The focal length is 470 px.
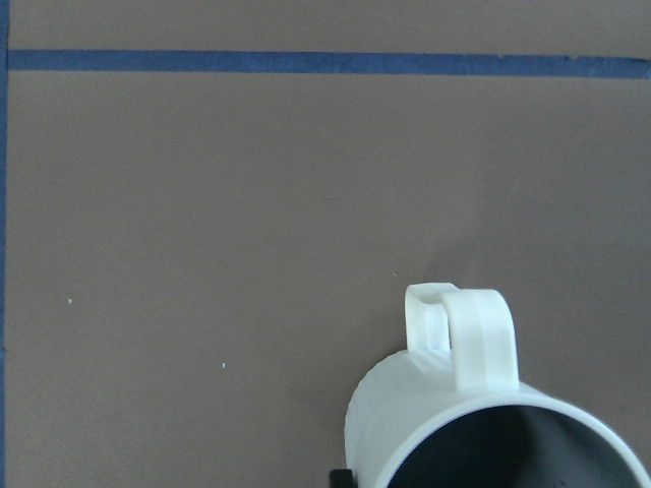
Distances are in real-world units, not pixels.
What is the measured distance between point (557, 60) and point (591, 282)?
0.339 ft

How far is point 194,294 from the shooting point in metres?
0.223

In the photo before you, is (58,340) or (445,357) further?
(58,340)

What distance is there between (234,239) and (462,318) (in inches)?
4.52

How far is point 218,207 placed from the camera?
0.222 meters

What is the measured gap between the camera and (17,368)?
22.6 cm

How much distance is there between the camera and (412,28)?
0.713 feet

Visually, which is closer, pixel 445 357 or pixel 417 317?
pixel 445 357

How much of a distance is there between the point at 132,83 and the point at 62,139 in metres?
0.043

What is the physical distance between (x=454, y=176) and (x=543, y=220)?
46 millimetres

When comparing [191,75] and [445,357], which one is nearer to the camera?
[445,357]

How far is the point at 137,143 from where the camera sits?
0.222 metres

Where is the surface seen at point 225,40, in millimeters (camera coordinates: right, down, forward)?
(-47, -96, 219)

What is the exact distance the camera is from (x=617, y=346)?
0.219 m

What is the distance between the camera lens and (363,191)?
0.722ft

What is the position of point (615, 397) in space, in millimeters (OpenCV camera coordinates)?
(135, 70, 220)

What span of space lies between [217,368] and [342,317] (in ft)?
0.210

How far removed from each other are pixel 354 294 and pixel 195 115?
11.2 cm

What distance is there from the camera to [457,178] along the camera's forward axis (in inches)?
8.62

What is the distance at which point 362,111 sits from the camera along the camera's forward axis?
21.9 centimetres

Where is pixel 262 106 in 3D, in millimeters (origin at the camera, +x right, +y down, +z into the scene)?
(-29, -65, 220)
